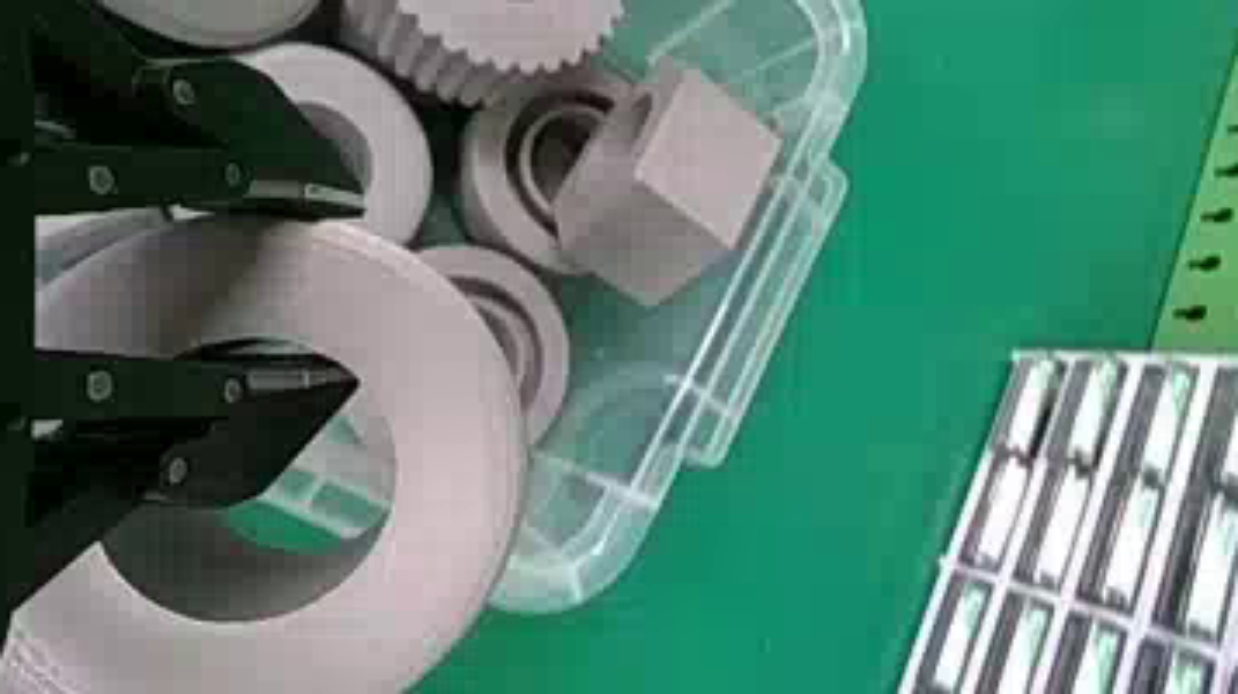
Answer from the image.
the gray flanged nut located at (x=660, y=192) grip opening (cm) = 8.5
